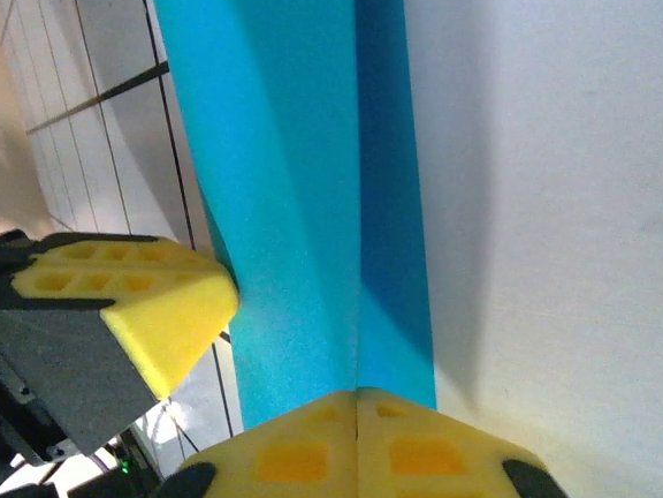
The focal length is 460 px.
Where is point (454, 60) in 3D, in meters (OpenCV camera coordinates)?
(0.018, -0.028, 0.067)

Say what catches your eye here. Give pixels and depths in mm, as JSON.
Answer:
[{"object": "paper", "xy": [288, 160], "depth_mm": 100}]

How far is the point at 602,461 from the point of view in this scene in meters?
0.07

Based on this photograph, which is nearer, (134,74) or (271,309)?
(271,309)

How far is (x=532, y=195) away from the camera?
0.06m

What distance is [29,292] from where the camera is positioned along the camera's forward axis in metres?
0.13

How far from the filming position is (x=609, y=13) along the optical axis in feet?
0.16

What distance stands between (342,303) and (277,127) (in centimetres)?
4.1

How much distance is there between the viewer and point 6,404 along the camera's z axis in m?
0.14

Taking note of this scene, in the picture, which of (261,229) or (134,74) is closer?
(261,229)

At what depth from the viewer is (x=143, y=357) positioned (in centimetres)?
12.9

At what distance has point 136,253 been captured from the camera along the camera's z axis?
6.19 inches

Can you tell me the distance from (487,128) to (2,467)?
0.17 metres

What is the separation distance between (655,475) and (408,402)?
37mm

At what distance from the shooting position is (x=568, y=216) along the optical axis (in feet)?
0.20

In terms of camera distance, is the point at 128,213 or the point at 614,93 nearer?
the point at 614,93

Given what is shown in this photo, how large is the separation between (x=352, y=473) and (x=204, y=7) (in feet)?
0.34

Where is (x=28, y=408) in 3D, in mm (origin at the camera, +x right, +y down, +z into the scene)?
(-94, 49, 142)
